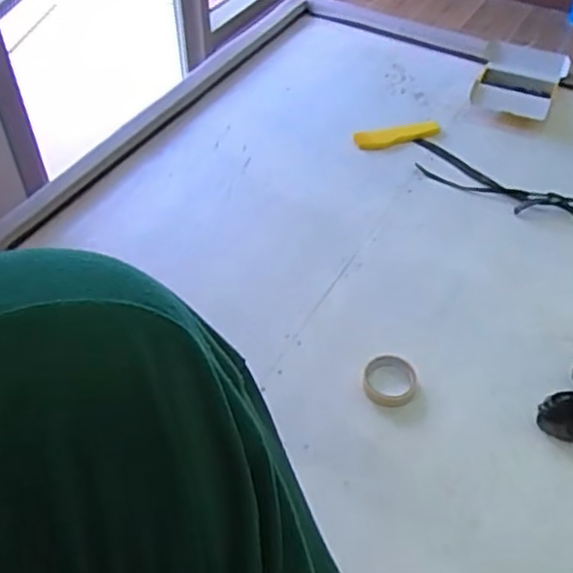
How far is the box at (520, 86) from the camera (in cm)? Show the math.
Endpoints: (471, 100), (569, 58)
Actual size: about 27.5 cm
Size in the image = sqrt((569 - 471)^2 + (100 - 58)^2) = 107 px
Focal length: about 670 px
Distance from the camera = focal length * actual size / size in the image = 670 * 27.5 / 107 = 172.2 cm
